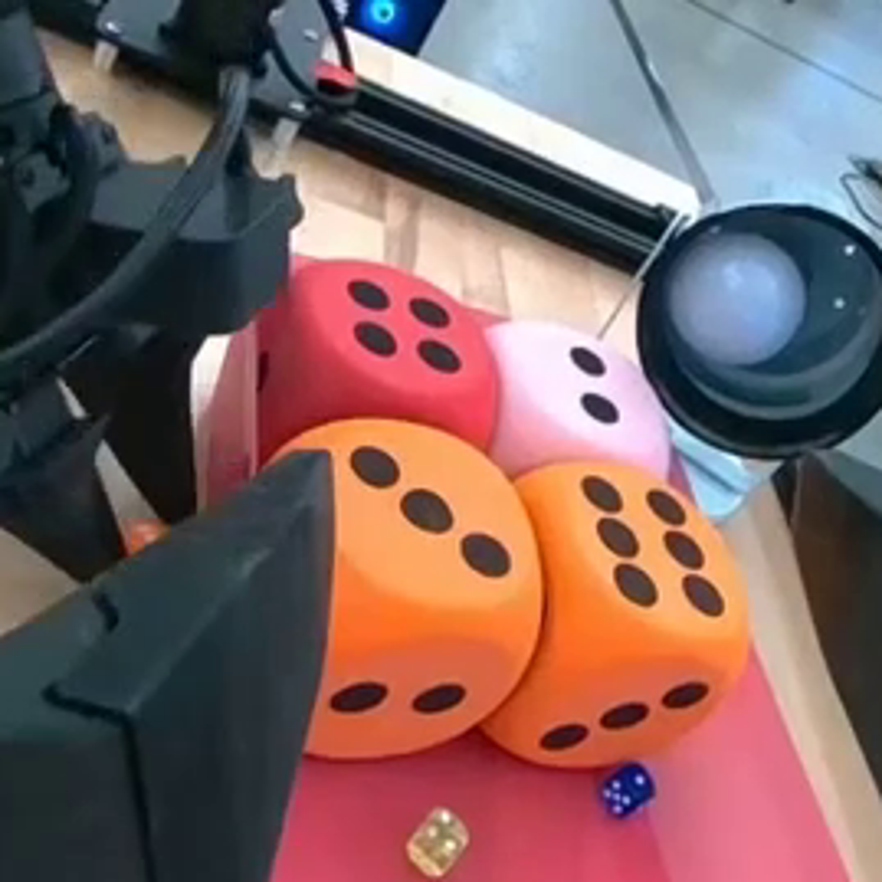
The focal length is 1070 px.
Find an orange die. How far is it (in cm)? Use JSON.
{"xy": [641, 650], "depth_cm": 33.6}
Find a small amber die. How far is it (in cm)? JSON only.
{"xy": [437, 844], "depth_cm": 32.9}
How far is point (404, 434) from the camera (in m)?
0.343
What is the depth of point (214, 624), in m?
0.071
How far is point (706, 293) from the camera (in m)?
0.452
